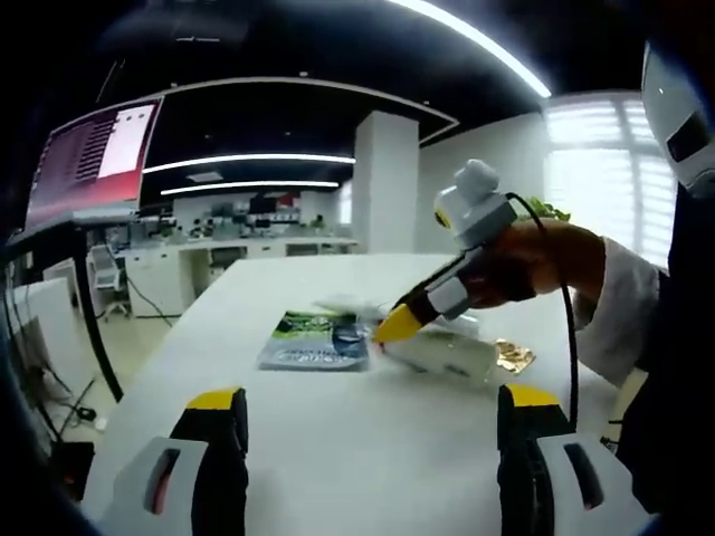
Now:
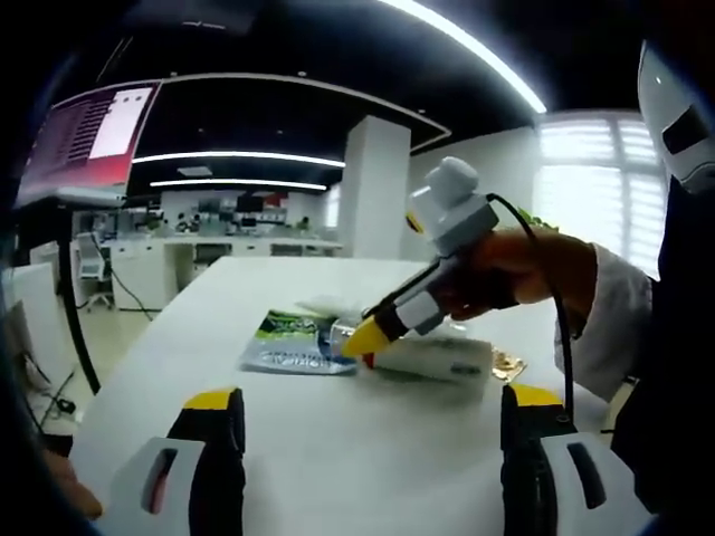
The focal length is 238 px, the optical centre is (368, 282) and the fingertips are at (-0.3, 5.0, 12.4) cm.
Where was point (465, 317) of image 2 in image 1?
[485, 306]
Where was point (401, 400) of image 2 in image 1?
[413, 394]
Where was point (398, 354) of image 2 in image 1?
[409, 349]
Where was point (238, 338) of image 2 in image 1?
[256, 340]
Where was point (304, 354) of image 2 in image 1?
[319, 351]
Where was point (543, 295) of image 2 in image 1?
[556, 285]
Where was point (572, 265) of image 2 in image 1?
[582, 255]
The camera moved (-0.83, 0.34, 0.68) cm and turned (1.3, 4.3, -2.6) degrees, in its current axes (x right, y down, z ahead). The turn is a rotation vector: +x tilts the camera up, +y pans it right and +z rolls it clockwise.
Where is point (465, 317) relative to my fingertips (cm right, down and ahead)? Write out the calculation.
In image 1: (485, 306)
Lens distortion: too large to triangulate
Depth ≈ 21.7 cm
Right of the camera ≈ 9.4 cm
Down from the camera ≈ 3.4 cm
Offset = (right, down, depth) − fingertips = (9.4, 3.4, 21.7) − (-0.3, 5.0, 12.4) = (9.7, -1.6, 9.3) cm
Between the fingers? no
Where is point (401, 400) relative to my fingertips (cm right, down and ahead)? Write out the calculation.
In image 1: (413, 394)
Lens distortion: small
Without the rotation = (413, 394) rotated by (-1.3, -4.3, 2.6) degrees = (390, 401)
Shift in x = 390 − 401 = -11 px
Pixels from centre = 390 − 368 = 22 px
Depth = (focal length × move right − pixels from centre × move ahead) / shift = (238 × (-0.83) − 22 × 0.68) / (-11) = (-197.54 − 14.96) / (-11) = -212.5 / (-11) = 19.3 cm
Right of the camera ≈ 3.0 cm
Down from the camera ≈ 10.5 cm
Offset = (right, down, depth) − fingertips = (3.0, 10.5, 19.3) − (-0.3, 5.0, 12.4) = (3.3, 5.5, 6.9) cm
Between the fingers? no
